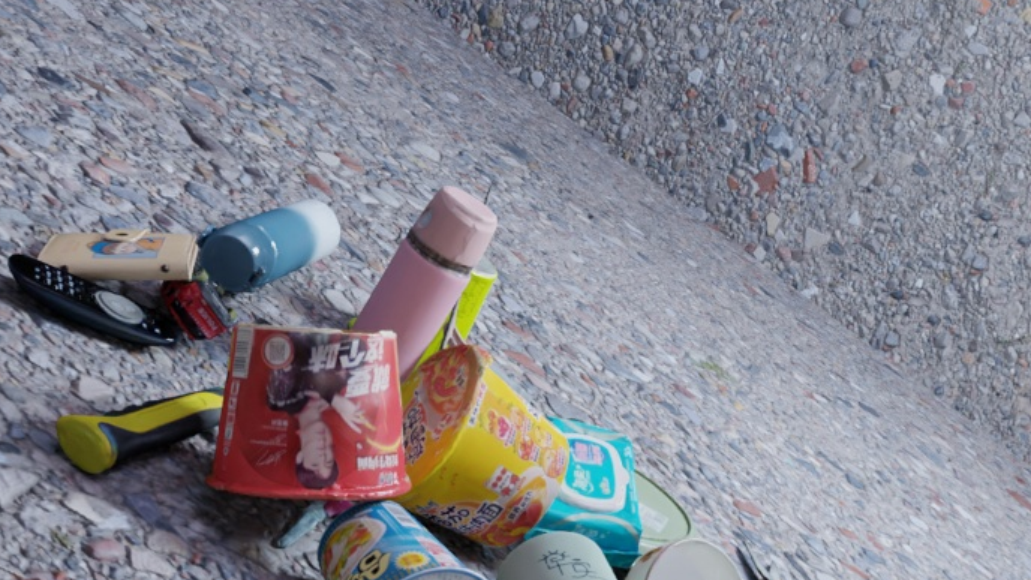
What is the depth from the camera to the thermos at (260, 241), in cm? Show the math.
Edge pixels: (197, 270), (338, 221)
True span across the view ≈ 14.0 cm
Span in the image = sqrt((338 - 197)^2 + (270 - 221)^2) = 149 px
Focal length ≈ 1380 px
Distance = focal length * true span / span in the image = 1380 * 14.0 / 149 = 129.7 cm
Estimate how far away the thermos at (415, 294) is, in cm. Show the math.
Edge pixels: (490, 208), (398, 368)
True span across the view ≈ 15.7 cm
Span in the image = sqrt((490 - 398)^2 + (368 - 208)^2) = 185 px
Distance = focal length * true span / span in the image = 1380 * 15.7 / 185 = 117.1 cm
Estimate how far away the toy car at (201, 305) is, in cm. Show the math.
Edge pixels: (164, 309), (230, 309)
True span across the view ≈ 5.4 cm
Span in the image = 230 - 164 = 66 px
Distance = focal length * true span / span in the image = 1380 * 5.4 / 66 = 112.9 cm
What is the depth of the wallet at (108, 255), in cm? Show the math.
Edge pixels: (37, 255), (196, 259)
True span across the view ≈ 12.5 cm
Span in the image = sqrt((196 - 37)^2 + (259 - 255)^2) = 159 px
Distance = focal length * true span / span in the image = 1380 * 12.5 / 159 = 108.5 cm
